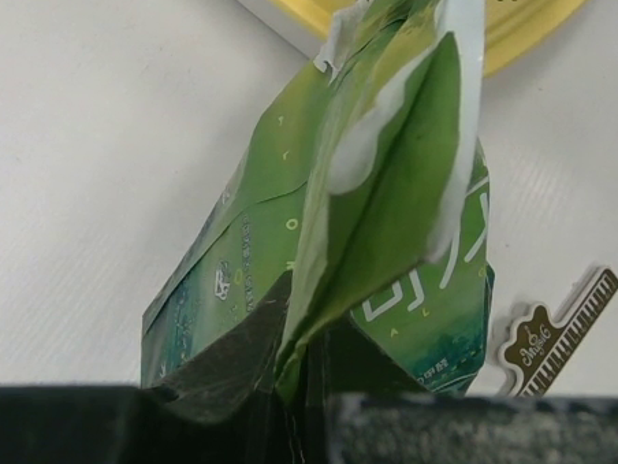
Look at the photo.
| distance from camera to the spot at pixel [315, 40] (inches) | 12.6 |
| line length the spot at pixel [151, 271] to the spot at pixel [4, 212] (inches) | 3.7 |
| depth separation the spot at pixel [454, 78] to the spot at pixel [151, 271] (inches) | 10.7 |
